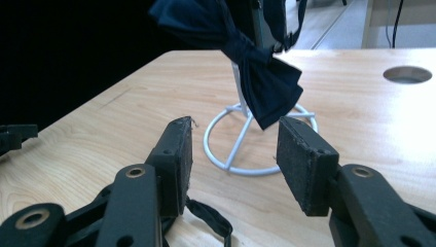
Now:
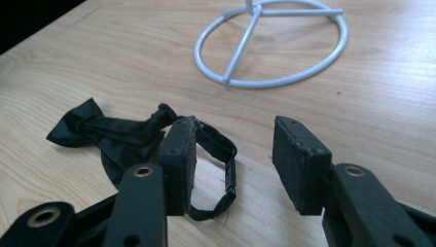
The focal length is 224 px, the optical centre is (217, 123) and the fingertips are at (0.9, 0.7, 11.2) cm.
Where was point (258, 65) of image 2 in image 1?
[252, 155]
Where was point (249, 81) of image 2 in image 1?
[244, 169]
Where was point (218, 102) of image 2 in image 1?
[220, 185]
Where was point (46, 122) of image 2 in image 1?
[83, 194]
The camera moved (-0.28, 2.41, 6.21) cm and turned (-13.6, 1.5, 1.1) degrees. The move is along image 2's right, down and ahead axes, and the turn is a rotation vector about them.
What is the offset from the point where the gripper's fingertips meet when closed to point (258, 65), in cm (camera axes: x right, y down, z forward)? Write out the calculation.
Match in image 1: (252, 155)
Lens distortion: small
Without the rotation = (252, 155) rotated by (13.6, -1.5, -1.1) degrees = (246, 101)
Shift in y = 101 - 65 = 36 px
Pixels from centre = 101 - 123 = -22 px
Depth = (focal length · move down - pixels from centre · move ahead) / shift = (224 · 2.41 - (-22) · 6.21) / 36 = (539.84 - (-136.62)) / 36 = 676.46 / 36 = 18.8 cm
Right of the camera = (x - centre x) · depth / focal length = (258 - 217) · 18.8 / 224 = 3.4 cm
Down from the camera = (y - centre y) · depth / focal length = (65 - 123) · 18.8 / 224 = -4.9 cm
Offset = (right, down, depth) - fingertips = (3.4, -4.9, 18.8) - (0.9, 0.7, 11.2) = (2.5, -5.6, 7.6) cm
Between the fingers? no
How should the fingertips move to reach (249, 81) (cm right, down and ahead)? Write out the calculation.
Match in image 1: (244, 169)
Lens distortion: small
Without the rotation = (244, 169) rotated by (13.6, -1.5, -1.1) degrees = (238, 115)
Shift in y = 115 - 81 = 34 px
Pixels from centre = 115 - 123 = -8 px
Depth = (focal length · move down - pixels from centre · move ahead) / shift = (224 · 2.41 - (-8) · 6.21) / 34 = (539.84 - (-49.68)) / 34 = 589.52 / 34 = 17.3 cm
Right of the camera = (x - centre x) · depth / focal length = (249 - 217) · 17.3 / 224 = 2.5 cm
Down from the camera = (y - centre y) · depth / focal length = (81 - 123) · 17.3 / 224 = -3.2 cm
Offset = (right, down, depth) - fingertips = (2.5, -3.2, 17.3) - (0.9, 0.7, 11.2) = (1.6, -3.9, 6.1) cm
Between the fingers? no
